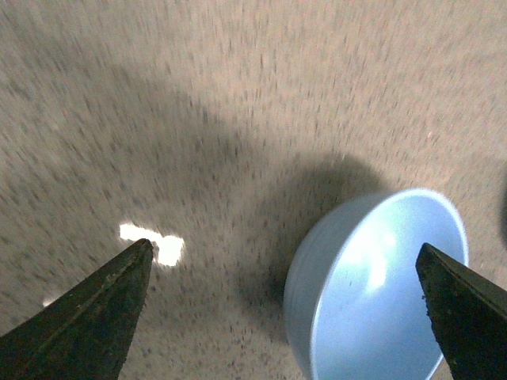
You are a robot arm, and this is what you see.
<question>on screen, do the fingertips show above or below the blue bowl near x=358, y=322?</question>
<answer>The fingertips appear above the blue bowl near x=358, y=322 in the camera image.</answer>
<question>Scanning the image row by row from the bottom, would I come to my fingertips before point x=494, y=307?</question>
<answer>No.</answer>
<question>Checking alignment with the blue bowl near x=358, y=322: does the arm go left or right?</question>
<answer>Looks like right.</answer>
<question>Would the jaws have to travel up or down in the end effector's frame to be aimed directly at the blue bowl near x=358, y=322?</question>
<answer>It's down.</answer>
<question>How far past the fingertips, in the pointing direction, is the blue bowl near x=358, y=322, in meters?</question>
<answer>Approximately 0.060 meters.</answer>
